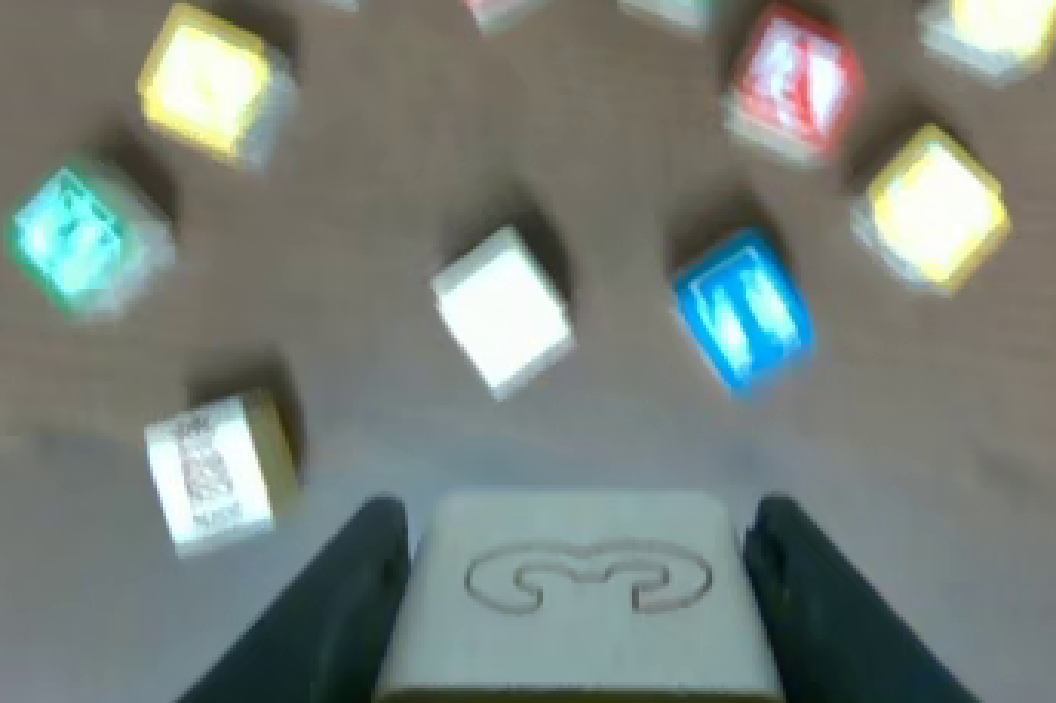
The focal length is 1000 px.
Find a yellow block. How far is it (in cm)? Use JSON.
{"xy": [204, 78], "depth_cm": 29.5}
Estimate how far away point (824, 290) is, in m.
0.319
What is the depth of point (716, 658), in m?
0.068
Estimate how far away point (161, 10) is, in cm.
32.7
